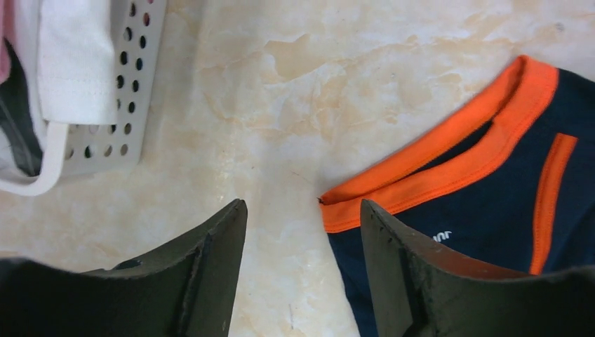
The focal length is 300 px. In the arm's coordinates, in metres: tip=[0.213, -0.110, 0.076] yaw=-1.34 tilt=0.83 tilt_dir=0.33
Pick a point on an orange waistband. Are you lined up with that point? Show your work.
Orange waistband: pixel (513, 101)
Where the gripper would land, going straight down: (312, 191)
Gap right in the picture: about 0.125 m
Gap up in the picture: about 0.059 m
Picture right, in the arm's axes = (cos(yaw), sin(yaw)) = (cos(-1.34), sin(-1.34)) = (0.229, -0.973)
Picture up, in the arm's axes = (-sin(yaw), cos(yaw)) = (0.973, 0.229)
Move = gap right * picture right + gap up * picture up = 0.125 * (0.229, -0.973) + 0.059 * (0.973, 0.229) = (0.086, -0.108) m
Goal = tip + move = (0.213, -0.110) + (0.086, -0.108) = (0.299, -0.218) m
Length of the move = sqrt(0.086^2 + (-0.108)^2) = 0.138 m
Lined up (within 0.02 m)? 0.138 >= 0.02, so no
